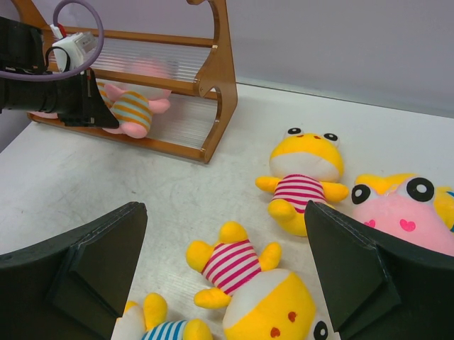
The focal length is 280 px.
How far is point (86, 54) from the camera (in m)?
0.457
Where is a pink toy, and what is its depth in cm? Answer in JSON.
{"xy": [402, 212], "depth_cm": 31.4}
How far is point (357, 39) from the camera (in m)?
0.526
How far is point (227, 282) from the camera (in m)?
0.366
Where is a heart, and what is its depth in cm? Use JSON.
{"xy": [407, 226], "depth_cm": 30.7}
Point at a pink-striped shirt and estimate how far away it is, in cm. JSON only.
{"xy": [234, 265], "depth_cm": 37.3}
